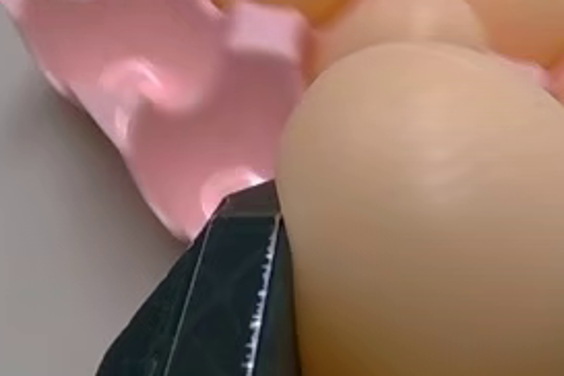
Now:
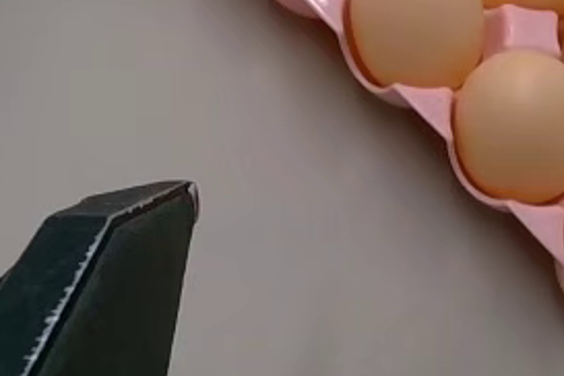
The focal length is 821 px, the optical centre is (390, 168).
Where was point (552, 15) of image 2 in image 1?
hidden
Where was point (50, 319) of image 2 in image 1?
on the gripper
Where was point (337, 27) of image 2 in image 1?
hidden
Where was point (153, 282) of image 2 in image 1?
on the gripper
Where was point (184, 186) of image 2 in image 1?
on the gripper
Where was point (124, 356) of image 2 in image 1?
on the gripper
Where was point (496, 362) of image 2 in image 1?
out of view
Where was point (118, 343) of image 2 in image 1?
on the gripper
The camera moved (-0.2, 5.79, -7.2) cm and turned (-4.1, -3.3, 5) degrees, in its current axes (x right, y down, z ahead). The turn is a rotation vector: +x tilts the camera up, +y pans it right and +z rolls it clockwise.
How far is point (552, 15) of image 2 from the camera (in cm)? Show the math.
In image 1: hidden, so can't triangulate
Depth by eye: about 25.4 cm
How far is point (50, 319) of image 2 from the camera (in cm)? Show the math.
In image 1: it moves with the camera, so can't triangulate
Depth by eye: about 6.3 cm
